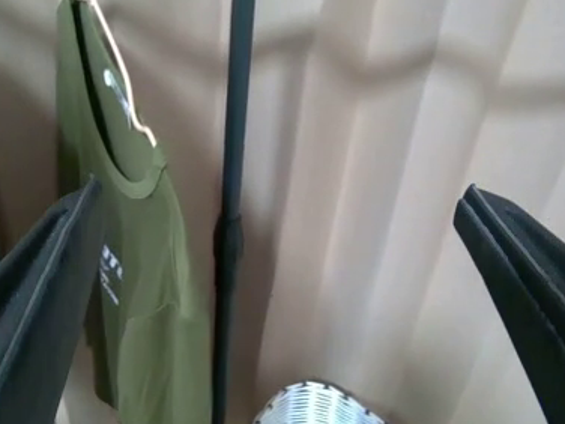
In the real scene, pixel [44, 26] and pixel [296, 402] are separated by 66.7 cm, point to point.
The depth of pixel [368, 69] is 58.4 cm.
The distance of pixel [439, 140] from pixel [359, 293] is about 28.1 cm.
